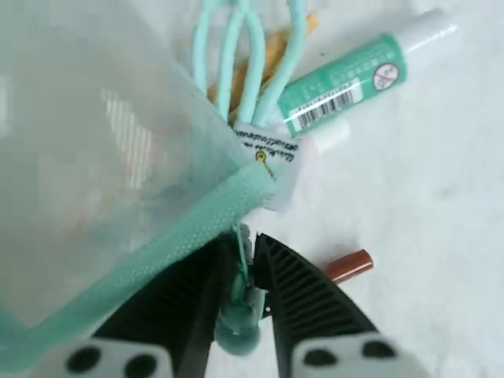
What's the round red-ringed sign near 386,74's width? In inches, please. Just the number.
0.5
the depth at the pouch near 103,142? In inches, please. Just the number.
6.1
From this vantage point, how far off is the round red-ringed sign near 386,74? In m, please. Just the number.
0.152
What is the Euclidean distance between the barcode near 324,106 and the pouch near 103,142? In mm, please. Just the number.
96
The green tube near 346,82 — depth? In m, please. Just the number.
0.151
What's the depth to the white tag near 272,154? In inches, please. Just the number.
6.0
